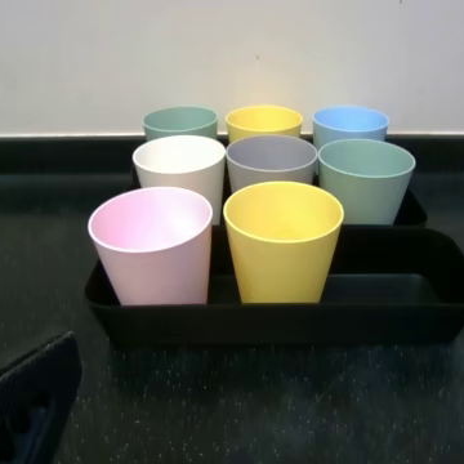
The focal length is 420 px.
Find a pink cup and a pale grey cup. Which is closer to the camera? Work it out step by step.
Pink cup: at (148, 227), depth ≈ 29.2 cm
Pale grey cup: at (268, 159), depth ≈ 36.6 cm
Compare the depths: 29.2 < 36.6
Closer to the camera: pink cup
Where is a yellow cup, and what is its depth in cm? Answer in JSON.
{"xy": [282, 214], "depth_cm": 29.8}
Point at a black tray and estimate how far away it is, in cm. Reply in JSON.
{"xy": [388, 258], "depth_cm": 33.2}
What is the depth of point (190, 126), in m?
0.431
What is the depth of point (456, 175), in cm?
49.0
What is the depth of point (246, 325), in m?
0.264
